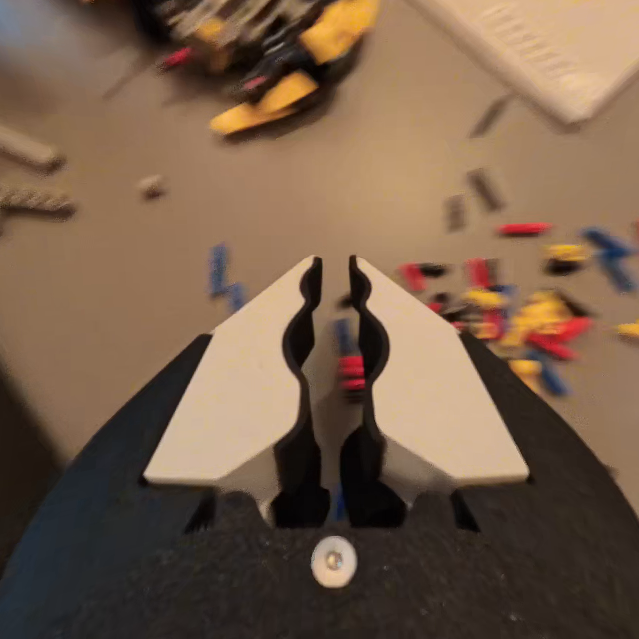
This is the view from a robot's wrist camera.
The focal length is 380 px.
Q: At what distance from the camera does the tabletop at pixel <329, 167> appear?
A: That's 192 mm.
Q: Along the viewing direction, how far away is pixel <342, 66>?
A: That's 196 mm.
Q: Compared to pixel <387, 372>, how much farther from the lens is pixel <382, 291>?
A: Roughly 26 mm.
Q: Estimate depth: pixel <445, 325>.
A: That's 97 mm.
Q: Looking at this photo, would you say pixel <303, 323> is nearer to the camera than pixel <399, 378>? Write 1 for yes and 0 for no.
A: 0
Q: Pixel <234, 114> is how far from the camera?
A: Looks like 189 mm.
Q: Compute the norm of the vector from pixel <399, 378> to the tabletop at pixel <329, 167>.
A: ~143 mm
